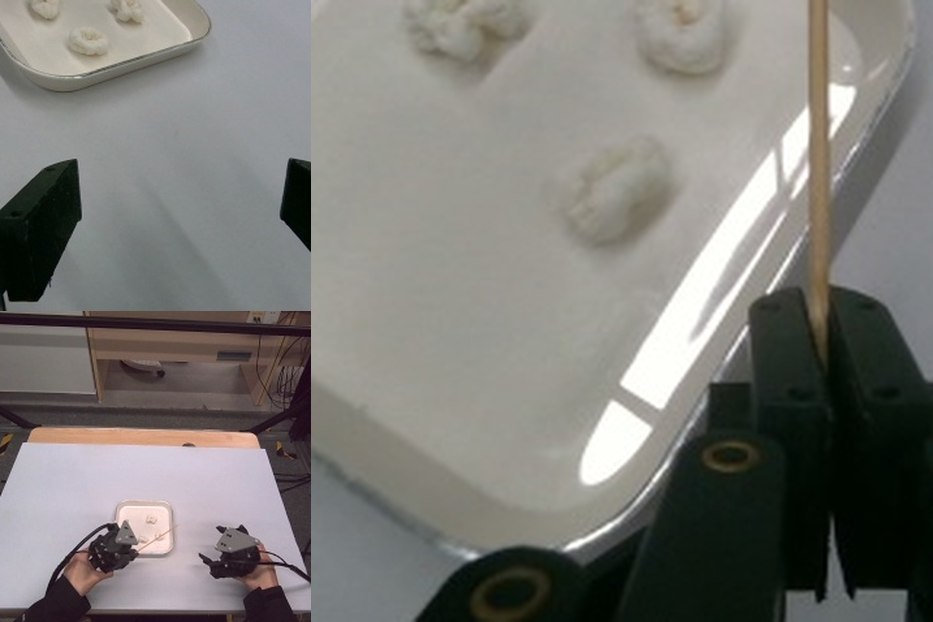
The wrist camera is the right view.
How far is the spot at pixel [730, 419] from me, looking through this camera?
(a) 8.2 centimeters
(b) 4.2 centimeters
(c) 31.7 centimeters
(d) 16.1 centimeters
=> (a)
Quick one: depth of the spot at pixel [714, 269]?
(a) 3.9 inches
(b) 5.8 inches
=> (b)
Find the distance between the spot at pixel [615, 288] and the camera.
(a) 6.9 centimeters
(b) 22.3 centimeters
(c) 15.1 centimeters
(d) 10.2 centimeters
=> (c)
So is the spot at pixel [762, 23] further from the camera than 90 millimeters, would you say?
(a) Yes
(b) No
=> (a)
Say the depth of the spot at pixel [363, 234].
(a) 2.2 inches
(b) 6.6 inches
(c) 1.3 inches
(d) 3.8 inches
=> (b)
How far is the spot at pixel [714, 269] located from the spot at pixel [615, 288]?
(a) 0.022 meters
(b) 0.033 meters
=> (a)
